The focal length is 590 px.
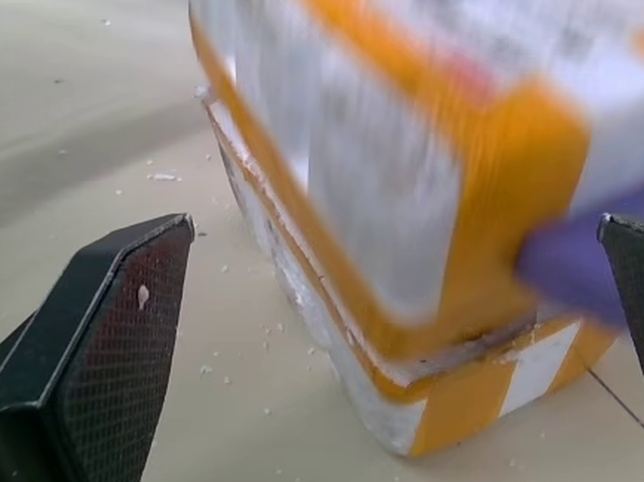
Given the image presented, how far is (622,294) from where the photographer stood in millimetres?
98

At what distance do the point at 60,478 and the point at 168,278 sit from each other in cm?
3.5

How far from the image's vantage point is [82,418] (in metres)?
0.063

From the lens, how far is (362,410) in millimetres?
312

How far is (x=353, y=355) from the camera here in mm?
272

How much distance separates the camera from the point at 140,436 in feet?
0.254

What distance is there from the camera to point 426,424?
0.282 metres

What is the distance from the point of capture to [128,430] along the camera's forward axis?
74 millimetres

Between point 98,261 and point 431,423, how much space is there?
23.6cm

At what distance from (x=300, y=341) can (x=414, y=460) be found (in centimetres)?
9.6

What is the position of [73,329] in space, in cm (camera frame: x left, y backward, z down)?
(2.8, -6.5, 1.0)

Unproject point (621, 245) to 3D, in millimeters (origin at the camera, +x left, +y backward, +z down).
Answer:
(-50, -98, 1)

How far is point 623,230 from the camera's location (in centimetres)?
9.7

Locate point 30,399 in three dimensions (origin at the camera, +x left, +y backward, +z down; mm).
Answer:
(29, -57, 16)

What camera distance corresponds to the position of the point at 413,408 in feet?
0.854
